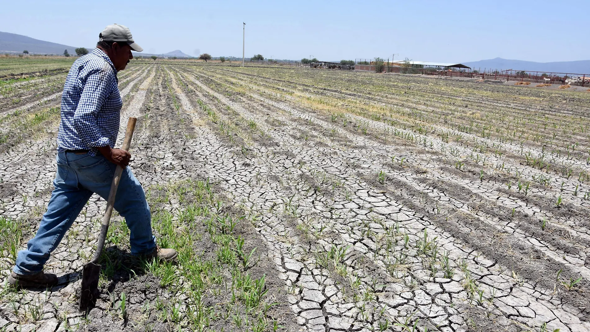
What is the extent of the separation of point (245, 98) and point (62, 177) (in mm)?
12620

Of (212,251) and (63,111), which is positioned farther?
(212,251)

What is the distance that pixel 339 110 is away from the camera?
1282 centimetres

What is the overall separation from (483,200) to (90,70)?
502cm

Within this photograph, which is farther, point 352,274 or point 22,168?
point 22,168

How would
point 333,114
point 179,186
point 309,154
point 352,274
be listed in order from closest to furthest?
point 352,274
point 179,186
point 309,154
point 333,114

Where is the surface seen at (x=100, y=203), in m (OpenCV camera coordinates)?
(-2.57, 0.50, 4.73)

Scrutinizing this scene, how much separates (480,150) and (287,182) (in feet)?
15.0

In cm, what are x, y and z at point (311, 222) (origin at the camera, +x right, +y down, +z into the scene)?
(21, 70, 446)

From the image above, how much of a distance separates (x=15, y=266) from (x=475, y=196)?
17.8 feet

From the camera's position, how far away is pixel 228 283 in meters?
3.21

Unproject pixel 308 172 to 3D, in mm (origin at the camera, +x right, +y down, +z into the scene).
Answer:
(233, 112, 6301)

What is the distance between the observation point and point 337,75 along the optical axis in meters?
41.1

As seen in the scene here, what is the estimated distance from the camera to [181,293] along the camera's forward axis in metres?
3.08

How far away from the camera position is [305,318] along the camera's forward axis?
9.36 ft

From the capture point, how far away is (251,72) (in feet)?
126

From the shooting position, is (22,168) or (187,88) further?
(187,88)

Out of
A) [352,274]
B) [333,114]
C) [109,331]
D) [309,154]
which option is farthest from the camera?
[333,114]

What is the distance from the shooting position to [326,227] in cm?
433

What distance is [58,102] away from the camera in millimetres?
12930

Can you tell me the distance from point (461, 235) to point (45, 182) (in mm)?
5871

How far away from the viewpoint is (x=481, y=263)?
360cm

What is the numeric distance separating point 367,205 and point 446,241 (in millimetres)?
1215
